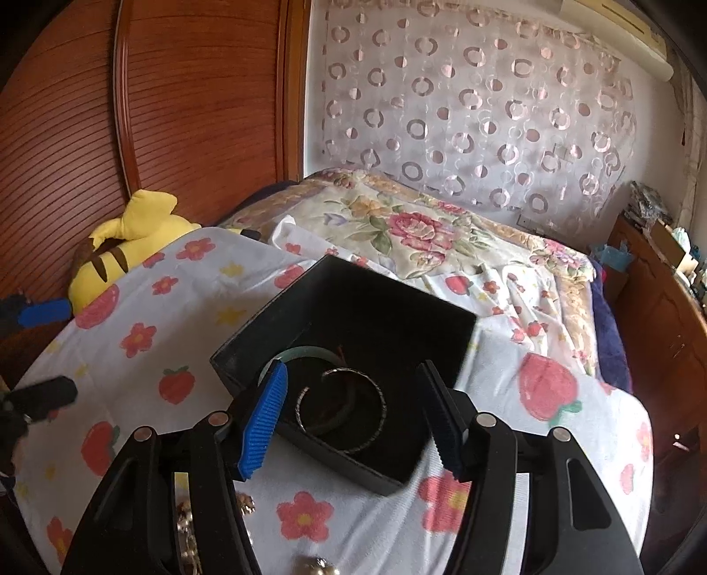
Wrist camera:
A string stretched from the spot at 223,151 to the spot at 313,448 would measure 103 cm.
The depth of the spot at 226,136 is 79 cm.
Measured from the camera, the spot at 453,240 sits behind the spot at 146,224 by 45 cm.
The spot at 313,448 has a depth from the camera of 13 cm.
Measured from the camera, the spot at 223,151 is 81 cm away.
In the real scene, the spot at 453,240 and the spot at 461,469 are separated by 96 cm, point to point.
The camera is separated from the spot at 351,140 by 183 cm.
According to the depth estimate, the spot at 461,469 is 6 cm from the camera.
